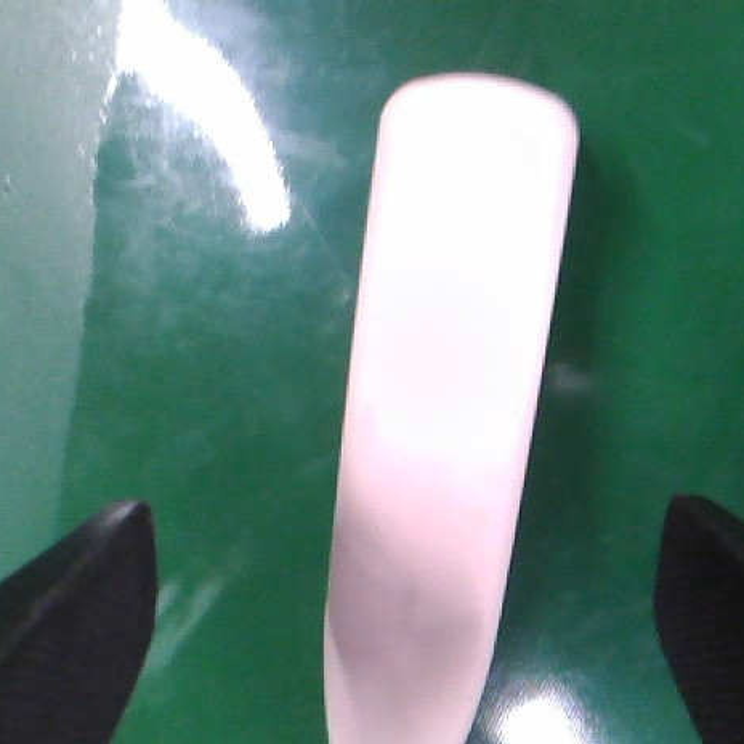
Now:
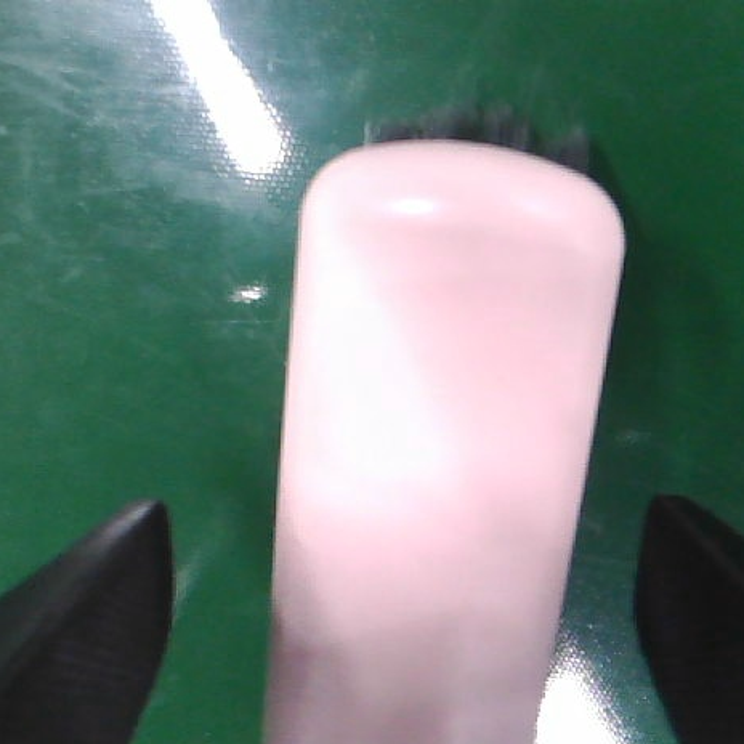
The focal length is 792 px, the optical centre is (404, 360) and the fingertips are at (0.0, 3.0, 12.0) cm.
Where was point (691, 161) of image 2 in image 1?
[635, 124]
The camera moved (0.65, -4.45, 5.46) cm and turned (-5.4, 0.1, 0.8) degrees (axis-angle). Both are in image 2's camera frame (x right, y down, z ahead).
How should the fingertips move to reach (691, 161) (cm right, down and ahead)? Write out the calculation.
Same point in image 1: (635, 124)
Lens distortion: small
Corrected for the turn = (635, 124) rotated by (5.4, -0.1, -0.8) degrees = (637, 37)
Disparity in y = 37 - 161 = -124 px
Pixels from centre = 37 - 360 = -323 px
Depth = (focal length * move down - pixels from centre * move ahead) / disparity = (792 * (-4.45) - (-323) * 5.46) / (-124) = (-3524.4 - (-1763.58)) / (-124) = -1760.82 / (-124) = 14.2 cm
Right of the camera = (x - centre x) * depth / focal length = (691 - 404) * 14.2 / 792 = 5.1 cm
Down from the camera = (y - centre y) * depth / focal length = (161 - 360) * 14.2 / 792 = -3.6 cm
From the fingertips = (right, down, depth) - fingertips = (5.1, -3.6, 14.2) - (0.0, 3.0, 12.0) = (5.1, -6.6, 2.2) cm
Is that point where the fingertips would close? no
